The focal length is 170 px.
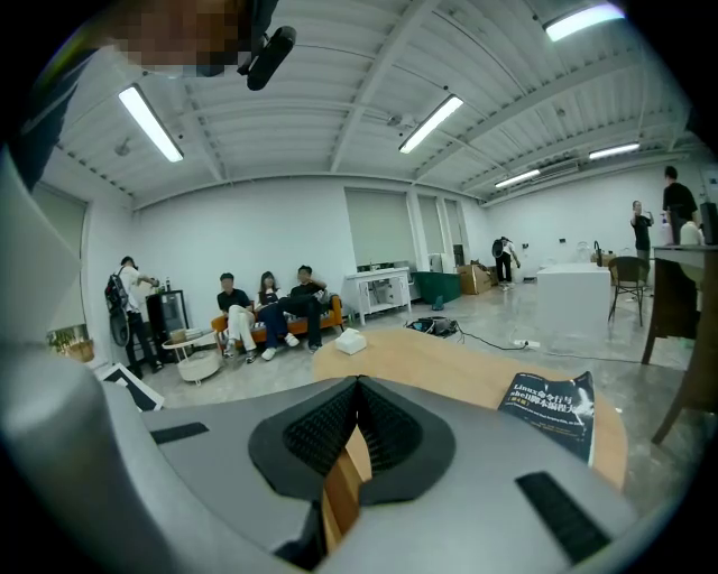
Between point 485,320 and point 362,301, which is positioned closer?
point 485,320

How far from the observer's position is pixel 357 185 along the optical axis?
9.740 feet

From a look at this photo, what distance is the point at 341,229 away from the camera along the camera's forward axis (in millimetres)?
2908

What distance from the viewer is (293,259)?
2.645 m

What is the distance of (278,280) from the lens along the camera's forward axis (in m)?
2.571

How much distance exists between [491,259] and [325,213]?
5.278 m

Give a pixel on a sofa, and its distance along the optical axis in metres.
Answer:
[336, 317], 2.276 metres

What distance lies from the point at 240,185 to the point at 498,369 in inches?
142.85

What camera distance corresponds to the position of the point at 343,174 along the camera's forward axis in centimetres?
266.1

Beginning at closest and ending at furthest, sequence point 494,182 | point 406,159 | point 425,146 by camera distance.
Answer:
1. point 425,146
2. point 406,159
3. point 494,182

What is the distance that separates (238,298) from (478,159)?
501.4 cm

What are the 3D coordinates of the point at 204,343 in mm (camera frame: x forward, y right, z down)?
(2061, -2443, 841)

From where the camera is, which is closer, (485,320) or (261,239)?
(485,320)

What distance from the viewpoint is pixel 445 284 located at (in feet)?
9.606

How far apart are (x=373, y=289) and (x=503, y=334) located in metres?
2.095

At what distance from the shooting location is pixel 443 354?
53.7cm

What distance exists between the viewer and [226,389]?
109.8 centimetres

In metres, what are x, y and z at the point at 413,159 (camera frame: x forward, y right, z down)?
(2.696, 1.044, -2.522)
